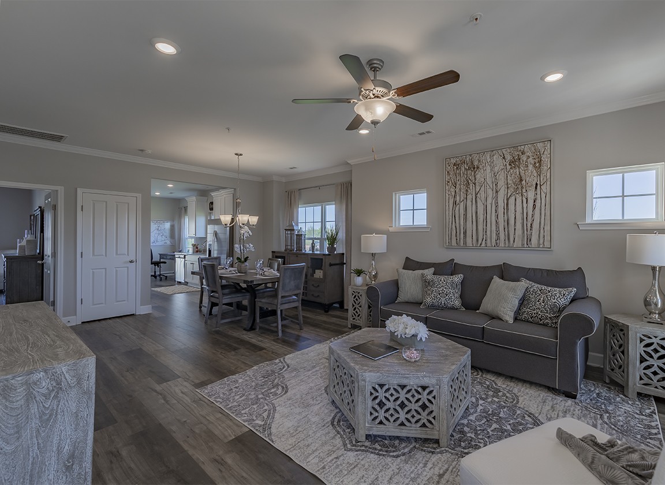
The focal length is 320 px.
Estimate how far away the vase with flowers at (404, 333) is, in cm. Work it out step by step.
Endpoints: (385, 321), (426, 340)
True size ≈ 33.9 cm
Size in pixels = √((426 − 385)² + (340 − 321)²) = 45 px
Distance from the camera = focal length × true size / size in pixels = 320 × 33.9 / 45 = 241.1 cm
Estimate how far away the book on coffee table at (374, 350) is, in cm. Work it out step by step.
Endpoints: (349, 348), (398, 350)
True size ≈ 38.1 cm
Size in pixels = √((398 − 349)² + (350 − 348)²) = 49 px
Distance from the camera = focal length × true size / size in pixels = 320 × 38.1 / 49 = 248.8 cm
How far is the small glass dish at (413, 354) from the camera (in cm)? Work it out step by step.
Endpoints: (401, 353), (421, 353)
True size ≈ 14.3 cm
Size in pixels = 421 − 401 = 20 px
Distance from the camera = focal length × true size / size in pixels = 320 × 14.3 / 20 = 228.8 cm
